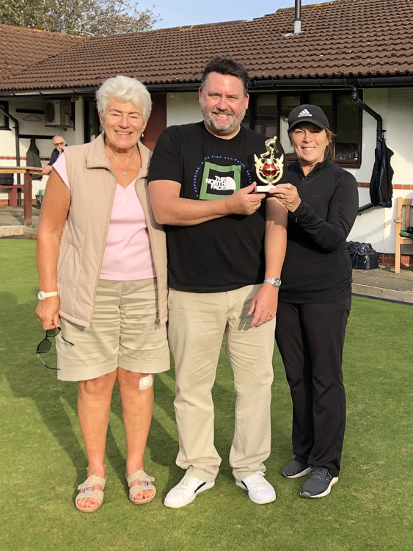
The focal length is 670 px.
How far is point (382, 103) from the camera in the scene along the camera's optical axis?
10758mm

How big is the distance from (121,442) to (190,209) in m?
1.71

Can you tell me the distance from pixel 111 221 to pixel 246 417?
3.91ft

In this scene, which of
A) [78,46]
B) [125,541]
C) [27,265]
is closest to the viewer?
[125,541]

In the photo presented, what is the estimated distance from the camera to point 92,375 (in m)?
3.17

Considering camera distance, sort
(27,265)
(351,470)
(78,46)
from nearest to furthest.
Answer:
(351,470), (27,265), (78,46)

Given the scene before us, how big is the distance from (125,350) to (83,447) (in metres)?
0.97

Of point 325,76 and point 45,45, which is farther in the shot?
point 45,45

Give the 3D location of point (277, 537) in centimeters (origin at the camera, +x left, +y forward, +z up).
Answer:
(-32, 297, -117)

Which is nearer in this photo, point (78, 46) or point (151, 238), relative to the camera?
point (151, 238)

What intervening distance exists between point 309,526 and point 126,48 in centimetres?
1779

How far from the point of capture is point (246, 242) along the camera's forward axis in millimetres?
3143

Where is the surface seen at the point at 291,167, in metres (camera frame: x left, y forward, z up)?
(-0.45, 3.50, 0.57)

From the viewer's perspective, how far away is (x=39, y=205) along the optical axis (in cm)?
1838

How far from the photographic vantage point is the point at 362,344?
6.00m

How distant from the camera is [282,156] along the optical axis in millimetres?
2988

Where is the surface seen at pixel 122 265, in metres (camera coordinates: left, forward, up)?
(0.39, 3.12, 0.05)

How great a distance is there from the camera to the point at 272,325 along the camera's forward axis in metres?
3.35

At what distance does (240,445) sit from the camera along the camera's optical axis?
340cm

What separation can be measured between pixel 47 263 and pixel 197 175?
0.81 meters

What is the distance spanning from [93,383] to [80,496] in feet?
1.80

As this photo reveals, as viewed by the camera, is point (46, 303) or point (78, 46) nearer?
point (46, 303)

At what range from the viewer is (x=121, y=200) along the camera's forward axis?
308 centimetres
